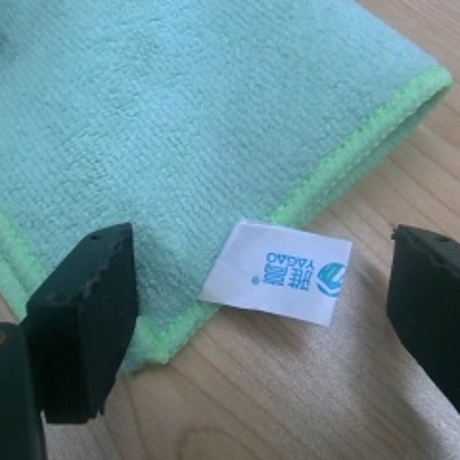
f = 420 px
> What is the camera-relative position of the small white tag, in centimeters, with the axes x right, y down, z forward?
(1.1, 0.7, 8.5)
